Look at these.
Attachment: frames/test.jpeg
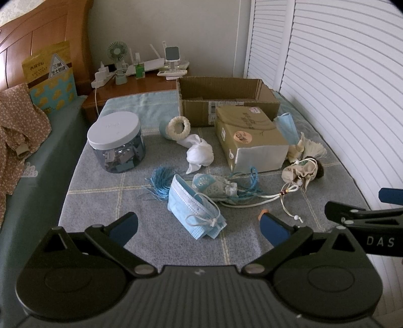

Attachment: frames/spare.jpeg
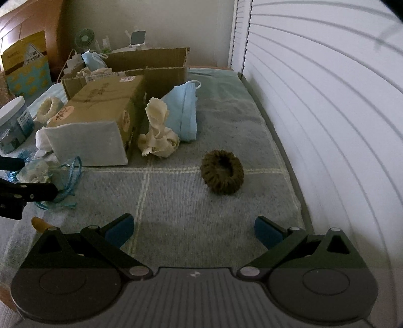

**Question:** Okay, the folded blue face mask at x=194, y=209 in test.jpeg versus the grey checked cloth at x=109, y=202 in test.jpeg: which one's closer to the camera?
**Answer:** Depth-wise, of the folded blue face mask at x=194, y=209 in test.jpeg and the grey checked cloth at x=109, y=202 in test.jpeg, the nearer is the folded blue face mask.

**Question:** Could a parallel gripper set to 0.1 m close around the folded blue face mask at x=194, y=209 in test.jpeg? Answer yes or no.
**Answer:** Yes

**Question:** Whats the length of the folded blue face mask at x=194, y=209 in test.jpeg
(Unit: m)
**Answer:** The estimated length of the folded blue face mask at x=194, y=209 in test.jpeg is 0.089 m.

